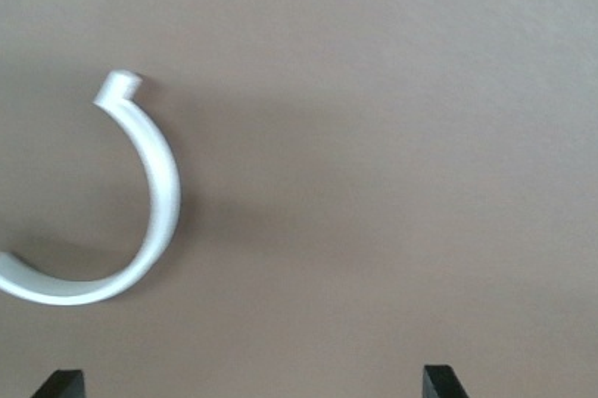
Prompt: Lateral offset direction of the white curved strip relative to the TCP: left or right?
Response: left

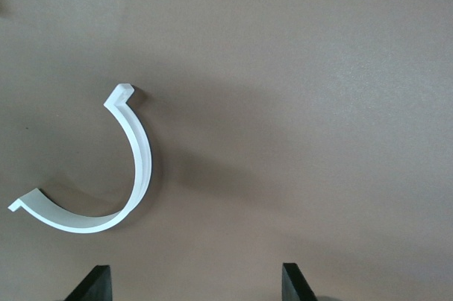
Prompt: Lateral offset direction of the white curved strip relative to the TCP: left or right?
Response: left

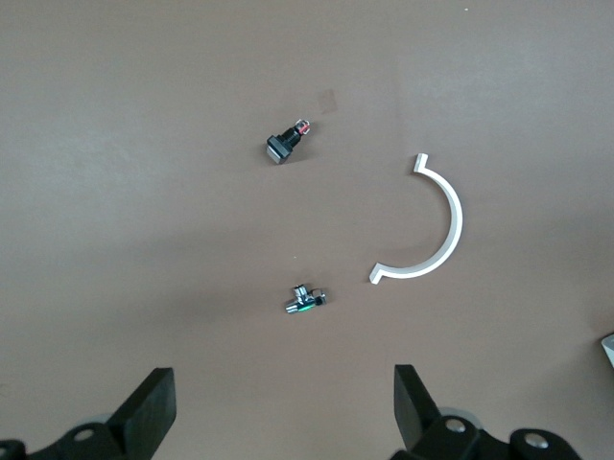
Prompt: Lateral offset direction of the white curved strip relative to the TCP: left or right?
Response: right

